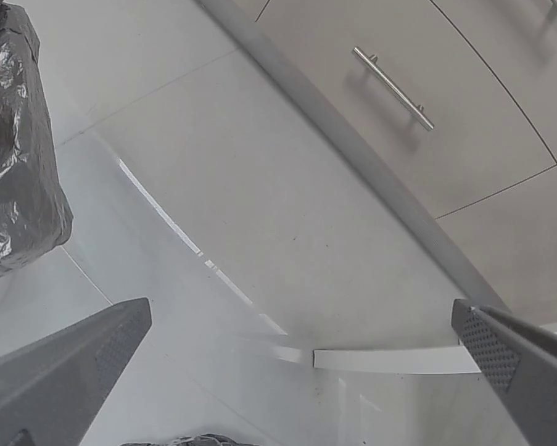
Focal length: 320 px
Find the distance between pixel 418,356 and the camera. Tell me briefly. Looks like 0.317 m.
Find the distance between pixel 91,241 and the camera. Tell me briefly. Looks like 0.369 m.
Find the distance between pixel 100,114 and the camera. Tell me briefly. Looks like 0.406 m.
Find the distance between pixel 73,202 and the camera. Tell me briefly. Looks like 0.368 m.
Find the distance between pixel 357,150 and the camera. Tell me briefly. Looks like 0.577 m.
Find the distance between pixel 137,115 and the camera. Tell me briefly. Looks like 0.434 m.
